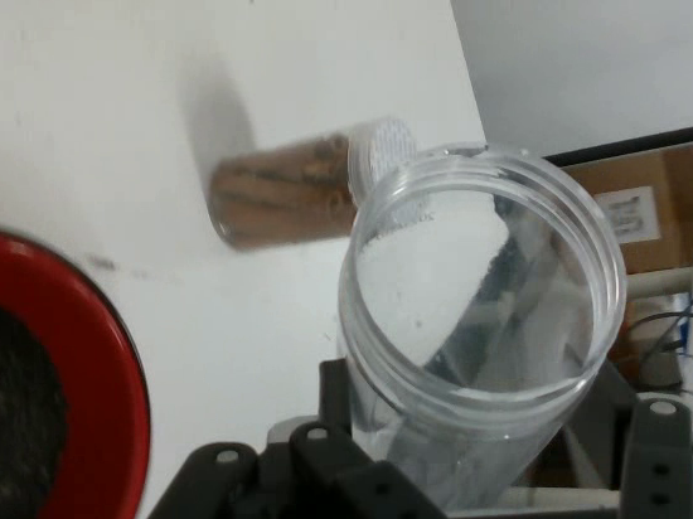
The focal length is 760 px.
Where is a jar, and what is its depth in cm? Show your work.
Location: (299, 192)
Edge pixels: (302, 141), (328, 236)
Size in the image = √((328 - 302)² + (236 - 141)²) = 98 px
Real size ≈ 5.7 cm
Distance from the camera = focal length · real size / size in the image = 760 · 5.7 / 98 = 44.2 cm
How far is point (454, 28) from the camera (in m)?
0.82
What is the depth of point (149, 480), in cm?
41.0
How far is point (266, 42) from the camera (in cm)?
53.7
